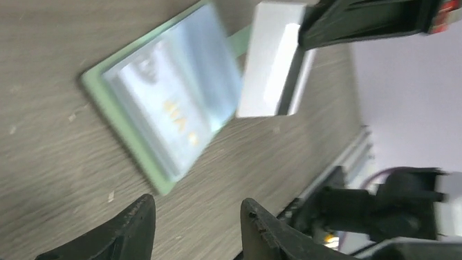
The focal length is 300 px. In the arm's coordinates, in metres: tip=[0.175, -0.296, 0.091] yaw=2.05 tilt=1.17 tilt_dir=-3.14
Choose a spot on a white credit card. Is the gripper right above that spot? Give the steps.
White credit card: pixel (278, 19)
Where the gripper would land: (111, 200)
Offset right in the image ≈ 0.069 m
Offset up in the image ≈ 0.123 m
Image right, in the arm's axes = (cos(yaw), sin(yaw)) = (cos(2.05), sin(2.05)) = (-0.461, 0.887)
Image up, in the arm's axes = (-sin(yaw), cos(yaw)) = (-0.887, -0.461)
Move = offset right × image right + offset up × image up = 0.069 × (-0.461, 0.887) + 0.123 × (-0.887, -0.461) = (-0.141, 0.005) m
Goal = tip + move = (0.175, -0.296) + (-0.141, 0.005) = (0.034, -0.291) m
Distance to move = √((-0.141)² + 0.005²) = 0.141 m
Lined up (within 0.02 m)? 0.141 ≥ 0.02, so no
